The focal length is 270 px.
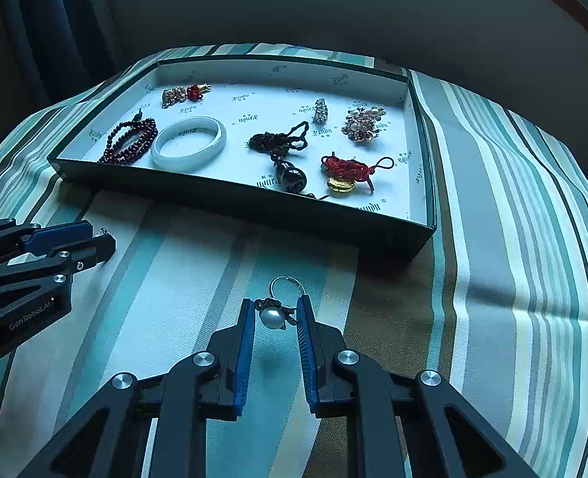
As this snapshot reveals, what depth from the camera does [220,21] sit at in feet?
1.840

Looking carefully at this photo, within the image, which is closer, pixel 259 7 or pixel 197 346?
pixel 197 346

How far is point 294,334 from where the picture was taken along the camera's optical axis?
13.7cm

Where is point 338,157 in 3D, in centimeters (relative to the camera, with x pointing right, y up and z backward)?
(3.7, 6.5, -20.9)

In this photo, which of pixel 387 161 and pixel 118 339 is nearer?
pixel 118 339

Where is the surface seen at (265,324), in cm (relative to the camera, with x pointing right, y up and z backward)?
(-1.2, -3.7, -11.4)

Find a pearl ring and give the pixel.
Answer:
[273,317]

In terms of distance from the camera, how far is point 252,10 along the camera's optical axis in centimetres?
52.6

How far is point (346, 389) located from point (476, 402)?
0.371 ft

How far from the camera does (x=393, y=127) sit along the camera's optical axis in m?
0.239

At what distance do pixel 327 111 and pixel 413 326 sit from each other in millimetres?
202

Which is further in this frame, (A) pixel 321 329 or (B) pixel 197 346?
(B) pixel 197 346

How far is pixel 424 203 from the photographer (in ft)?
0.508

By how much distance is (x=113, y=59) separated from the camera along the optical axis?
61.1cm

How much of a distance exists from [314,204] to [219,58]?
0.265 metres

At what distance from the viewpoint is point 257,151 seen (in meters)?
0.212

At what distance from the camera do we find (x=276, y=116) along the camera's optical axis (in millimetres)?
242

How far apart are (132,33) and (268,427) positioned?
1.061m
